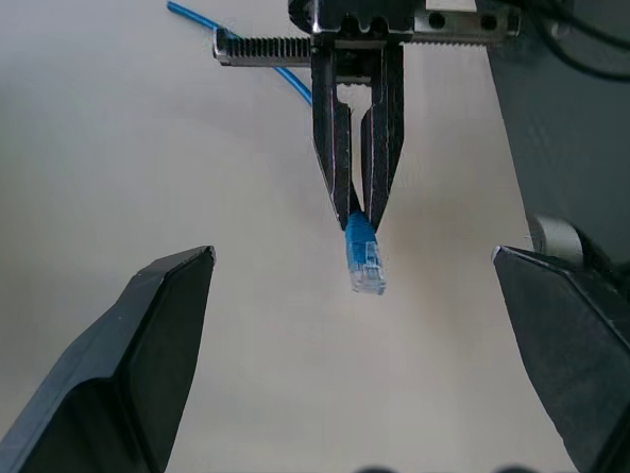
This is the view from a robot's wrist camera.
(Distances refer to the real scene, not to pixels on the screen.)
As the crow flies, pixel (465, 121) to pixel (166, 284) is 218 millimeters.
Pixel (183, 314) is at a depth of 81 millimeters.
The distance from pixel (382, 118) to pixel (276, 47) is 51 millimeters.
Between pixel (276, 47) and pixel (166, 284), the one that comes first in depth is pixel (166, 284).
